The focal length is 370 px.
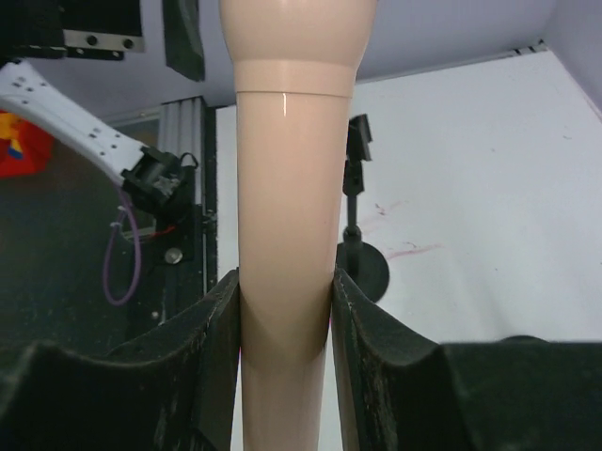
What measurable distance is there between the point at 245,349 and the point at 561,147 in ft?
2.337

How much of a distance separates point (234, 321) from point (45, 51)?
20.0cm

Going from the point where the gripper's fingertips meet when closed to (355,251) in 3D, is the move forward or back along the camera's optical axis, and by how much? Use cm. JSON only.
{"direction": "forward", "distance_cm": 32.5}

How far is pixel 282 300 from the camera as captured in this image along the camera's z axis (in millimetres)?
118

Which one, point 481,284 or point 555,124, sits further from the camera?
point 555,124

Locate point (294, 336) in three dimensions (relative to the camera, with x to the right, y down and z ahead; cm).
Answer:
(-0.3, 3.7, 12.4)

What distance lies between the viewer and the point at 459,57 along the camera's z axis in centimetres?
80.6

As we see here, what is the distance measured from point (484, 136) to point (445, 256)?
256 millimetres

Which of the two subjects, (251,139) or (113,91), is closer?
(251,139)

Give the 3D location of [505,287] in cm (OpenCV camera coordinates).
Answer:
(29.6, 8.7, 53.7)

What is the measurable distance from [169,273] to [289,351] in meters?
0.533

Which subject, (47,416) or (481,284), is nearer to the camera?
(47,416)

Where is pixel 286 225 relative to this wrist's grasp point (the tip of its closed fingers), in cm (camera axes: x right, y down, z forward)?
(0.1, -2.0, -3.9)

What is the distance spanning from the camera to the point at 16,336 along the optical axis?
594mm

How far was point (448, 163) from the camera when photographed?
0.649 metres

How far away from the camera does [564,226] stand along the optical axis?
56.8 cm

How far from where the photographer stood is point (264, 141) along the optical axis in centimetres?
10.3

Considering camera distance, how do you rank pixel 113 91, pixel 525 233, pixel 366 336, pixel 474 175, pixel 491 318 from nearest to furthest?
pixel 366 336
pixel 491 318
pixel 525 233
pixel 474 175
pixel 113 91

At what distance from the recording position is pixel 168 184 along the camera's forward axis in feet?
1.832

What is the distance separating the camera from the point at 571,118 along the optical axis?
2.168ft

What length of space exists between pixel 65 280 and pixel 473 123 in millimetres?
783

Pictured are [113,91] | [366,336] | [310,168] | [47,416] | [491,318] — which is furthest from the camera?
[113,91]

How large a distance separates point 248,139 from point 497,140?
2.214 feet

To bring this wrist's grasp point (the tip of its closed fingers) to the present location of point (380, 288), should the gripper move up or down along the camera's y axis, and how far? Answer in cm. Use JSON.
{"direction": "down", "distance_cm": 7.2}

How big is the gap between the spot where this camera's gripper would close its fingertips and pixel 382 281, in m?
0.427

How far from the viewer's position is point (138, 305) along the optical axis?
1.945ft

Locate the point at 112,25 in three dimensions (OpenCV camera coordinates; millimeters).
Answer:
(-119, -125, 227)
